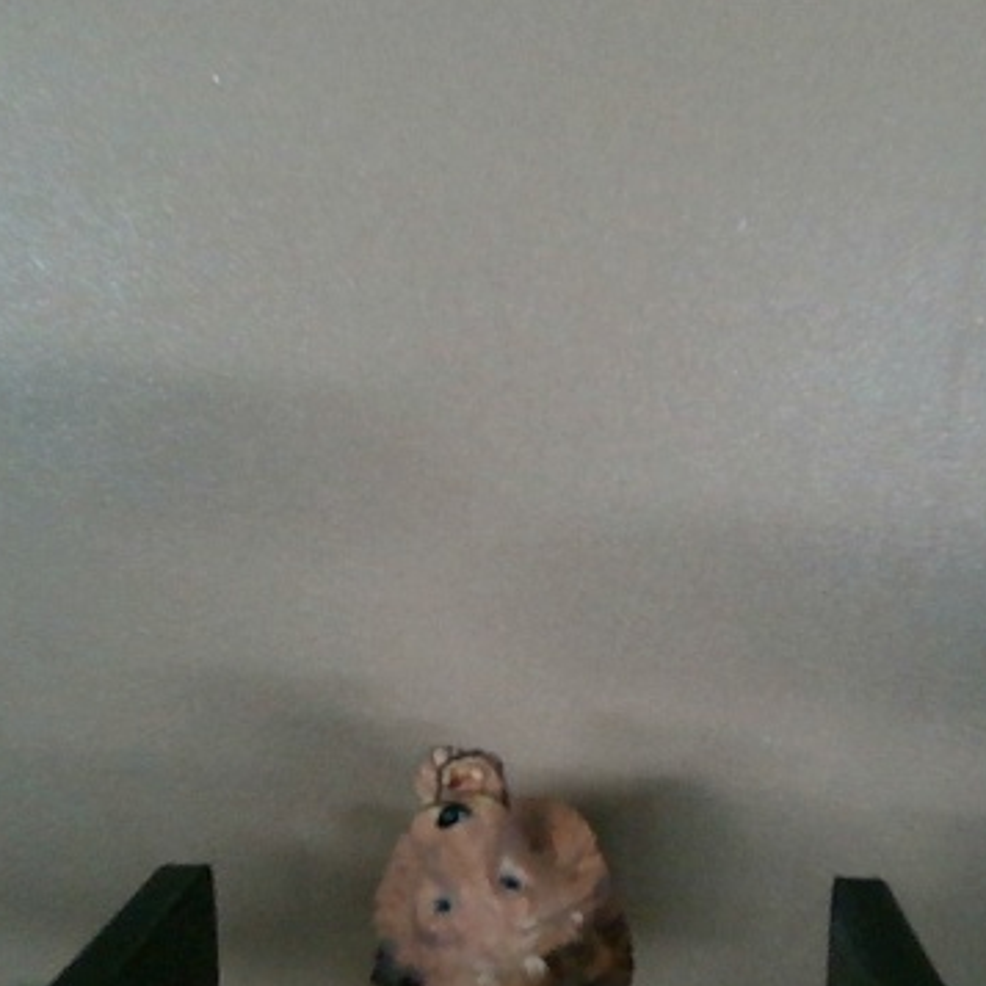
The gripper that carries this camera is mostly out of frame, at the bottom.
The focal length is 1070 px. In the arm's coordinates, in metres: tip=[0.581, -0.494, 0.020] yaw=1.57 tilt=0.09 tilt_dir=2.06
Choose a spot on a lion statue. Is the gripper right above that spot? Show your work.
Lion statue: at (495, 926)
Going straight down, the gripper lands at: (524, 941)
Offset right in the picture ≈ -0.003 m
Offset up in the picture ≈ 0.023 m
Picture right, in the arm's axes = (cos(yaw), sin(yaw)) = (cos(1.57), sin(1.57)) = (0.001, 1.000)
Picture up, in the arm's axes = (-sin(yaw), cos(yaw)) = (-1.000, 0.001)
Move = offset right × picture right + offset up × picture up = -0.003 × (0.001, 1.000) + 0.023 × (-1.000, 0.001) = (-0.023, -0.003) m
Goal = tip + move = (0.581, -0.494) + (-0.023, -0.003) = (0.558, -0.497) m
Distance to move = √((-0.023)² + (-0.003)²) = 0.023 m
Lined up (within 0.02 m)? 0.023 ≥ 0.02, so no
